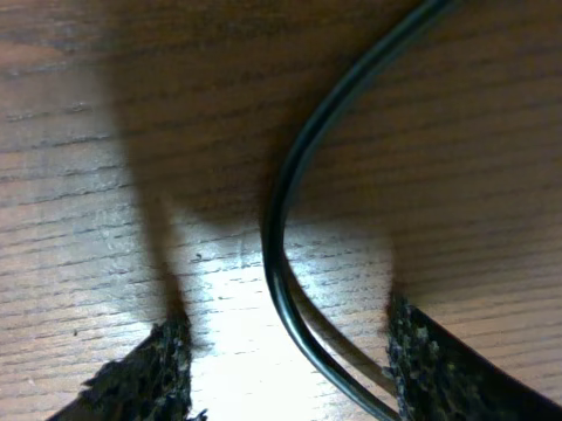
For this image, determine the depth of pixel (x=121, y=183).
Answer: 3.1 inches.
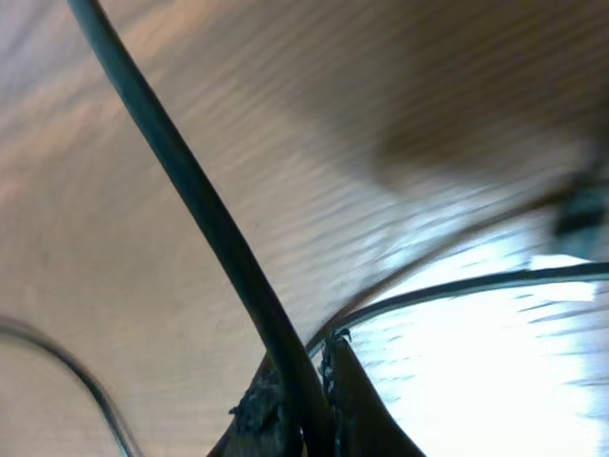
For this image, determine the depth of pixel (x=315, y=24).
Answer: 5.2 inches.
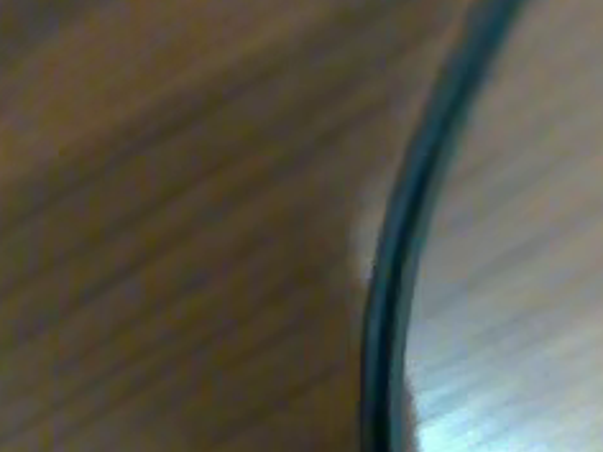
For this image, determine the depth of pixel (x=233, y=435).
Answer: 3.9 inches.
